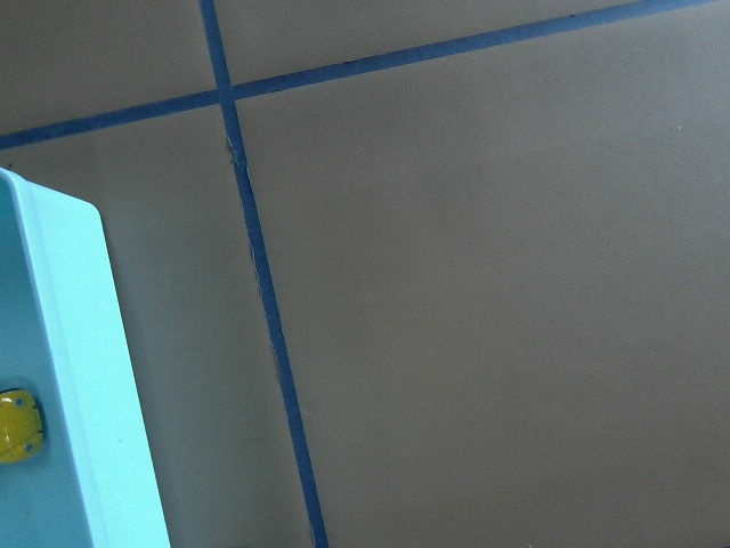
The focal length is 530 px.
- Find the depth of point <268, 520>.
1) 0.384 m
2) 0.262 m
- 1) 0.384 m
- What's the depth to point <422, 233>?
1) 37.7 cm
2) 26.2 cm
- 1) 37.7 cm
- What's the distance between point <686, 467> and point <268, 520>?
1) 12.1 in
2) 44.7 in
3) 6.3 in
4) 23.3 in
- 1) 12.1 in
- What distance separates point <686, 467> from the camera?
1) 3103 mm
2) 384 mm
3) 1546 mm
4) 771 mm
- 2) 384 mm
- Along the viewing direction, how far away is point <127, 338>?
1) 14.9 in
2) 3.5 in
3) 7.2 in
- 1) 14.9 in
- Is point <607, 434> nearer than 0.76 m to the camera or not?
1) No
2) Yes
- 2) Yes
